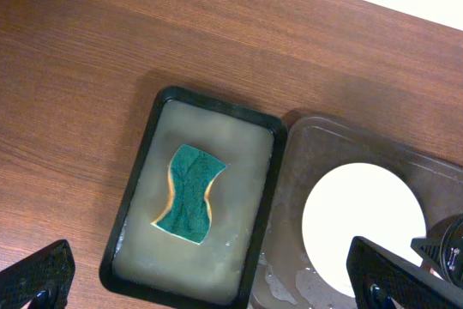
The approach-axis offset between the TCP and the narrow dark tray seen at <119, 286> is 17.2 cm.
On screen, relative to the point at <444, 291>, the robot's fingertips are higher.
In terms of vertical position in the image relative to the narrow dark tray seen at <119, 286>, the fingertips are further up.
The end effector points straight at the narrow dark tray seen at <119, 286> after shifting 11.8 cm to the left and 23.3 cm down.
